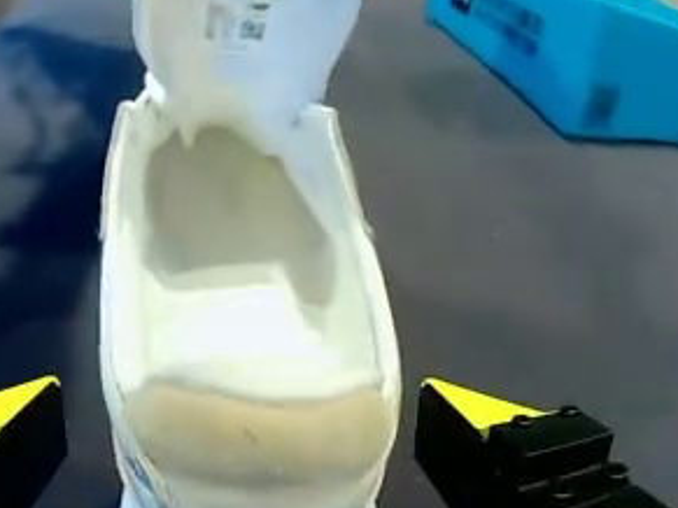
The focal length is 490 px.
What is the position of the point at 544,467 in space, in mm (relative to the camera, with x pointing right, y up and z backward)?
(38, -37, -76)

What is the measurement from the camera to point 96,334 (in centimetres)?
21.2

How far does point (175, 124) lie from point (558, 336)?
226 millimetres

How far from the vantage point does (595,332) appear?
10.29 inches

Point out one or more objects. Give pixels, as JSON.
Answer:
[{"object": "sneaker", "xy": [245, 339]}]

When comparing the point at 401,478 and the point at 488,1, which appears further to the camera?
the point at 488,1

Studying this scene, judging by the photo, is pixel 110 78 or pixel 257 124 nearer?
pixel 257 124

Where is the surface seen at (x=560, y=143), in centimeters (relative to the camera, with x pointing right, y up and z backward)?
(21.6, 9.9, -42.9)

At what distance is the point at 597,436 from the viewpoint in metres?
0.078

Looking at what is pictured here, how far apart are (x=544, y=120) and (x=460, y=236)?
24.2 cm

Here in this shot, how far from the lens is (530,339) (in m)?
0.252

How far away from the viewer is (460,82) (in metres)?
0.496

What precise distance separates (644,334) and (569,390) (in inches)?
3.27

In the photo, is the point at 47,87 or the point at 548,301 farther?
the point at 47,87

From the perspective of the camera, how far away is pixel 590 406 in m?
0.224

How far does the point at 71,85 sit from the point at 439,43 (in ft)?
1.471

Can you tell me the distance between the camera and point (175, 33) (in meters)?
0.152

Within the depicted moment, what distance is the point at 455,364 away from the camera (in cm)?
23.5
